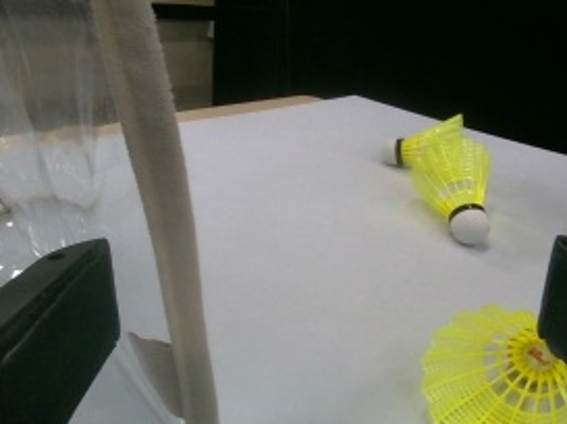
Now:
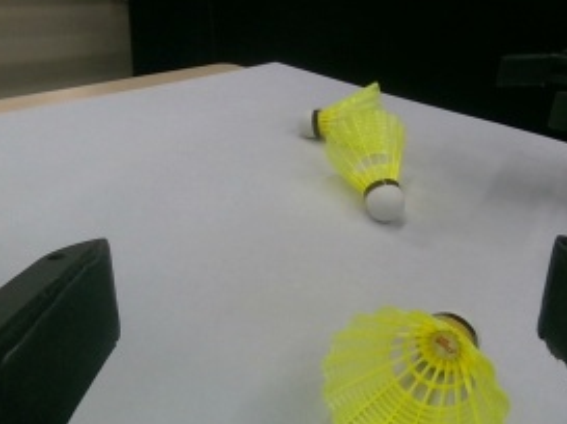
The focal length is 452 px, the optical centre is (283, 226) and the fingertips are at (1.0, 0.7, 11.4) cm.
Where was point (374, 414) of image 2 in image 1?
[469, 413]
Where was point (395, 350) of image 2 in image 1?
[489, 356]
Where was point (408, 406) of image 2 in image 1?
[501, 409]
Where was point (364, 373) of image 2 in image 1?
[460, 372]
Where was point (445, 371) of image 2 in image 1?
[538, 381]
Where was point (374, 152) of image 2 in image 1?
[460, 178]
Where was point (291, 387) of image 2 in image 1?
[387, 382]
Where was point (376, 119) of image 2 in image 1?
[463, 147]
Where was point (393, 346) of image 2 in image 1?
[488, 350]
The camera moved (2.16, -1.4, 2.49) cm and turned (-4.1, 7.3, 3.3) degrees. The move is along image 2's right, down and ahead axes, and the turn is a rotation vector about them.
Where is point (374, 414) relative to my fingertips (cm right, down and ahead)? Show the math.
In image 1: (469, 413)
Lens distortion: small
Without the rotation = (469, 413) rotated by (4.1, -7.3, -3.3) degrees = (410, 360)
Parallax in y = 360 - 414 = -54 px
Pixels from centre = 360 - 226 = 134 px
Depth = (focal length * move down - pixels from centre * move ahead) / parallax = (452 * (-1.4) - 134 * 2.49) / (-54) = (-632.8 - 333.66) / (-54) = -966.46 / (-54) = 17.9 cm
Right of the camera = (x - centre x) * depth / focal length = (374 - 283) * 17.9 / 452 = 3.6 cm
Down from the camera = (y - centre y) * depth / focal length = (414 - 226) * 17.9 / 452 = 7.4 cm
Offset = (right, down, depth) - fingertips = (3.6, 7.4, 17.9) - (1.0, 0.7, 11.4) = (2.6, 6.7, 6.5) cm
Would the fingertips close on that exact spot? no
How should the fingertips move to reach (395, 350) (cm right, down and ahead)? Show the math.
In image 1: (489, 356)
Lens distortion: small
Without the rotation = (489, 356) rotated by (4.1, -7.3, -3.3) degrees = (426, 307)
Parallax in y = 307 - 350 = -43 px
Pixels from centre = 307 - 226 = 81 px
Depth = (focal length * move down - pixels from centre * move ahead) / parallax = (452 * (-1.4) - 81 * 2.49) / (-43) = (-632.8 - 201.69) / (-43) = -834.49 / (-43) = 19.4 cm
Right of the camera = (x - centre x) * depth / focal length = (395 - 283) * 19.4 / 452 = 4.8 cm
Down from the camera = (y - centre y) * depth / focal length = (350 - 226) * 19.4 / 452 = 5.3 cm
Offset = (right, down, depth) - fingertips = (4.8, 5.3, 19.4) - (1.0, 0.7, 11.4) = (3.8, 4.6, 8.0) cm
Would the fingertips close on that exact spot? no
